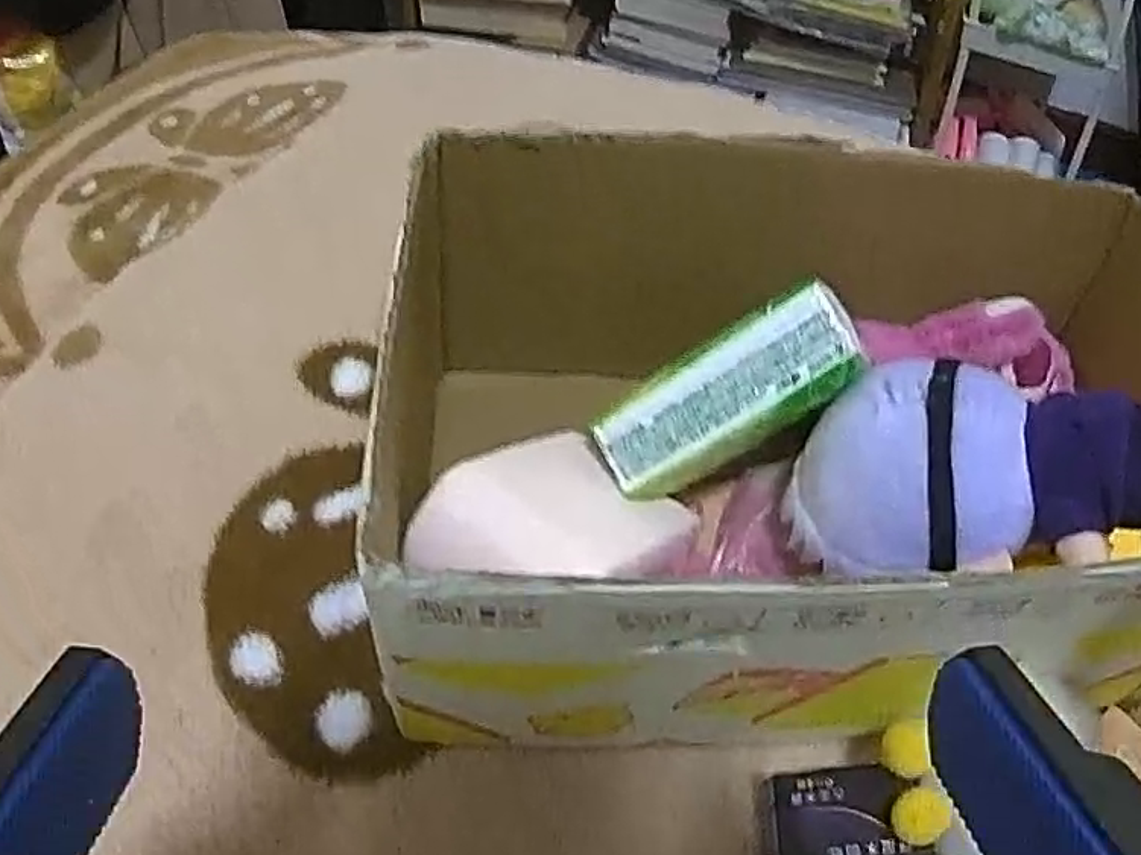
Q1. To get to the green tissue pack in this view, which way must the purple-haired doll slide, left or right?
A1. left

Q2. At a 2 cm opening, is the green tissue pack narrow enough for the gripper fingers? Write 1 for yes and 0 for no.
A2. 0

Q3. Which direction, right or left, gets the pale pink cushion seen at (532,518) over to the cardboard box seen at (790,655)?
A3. right

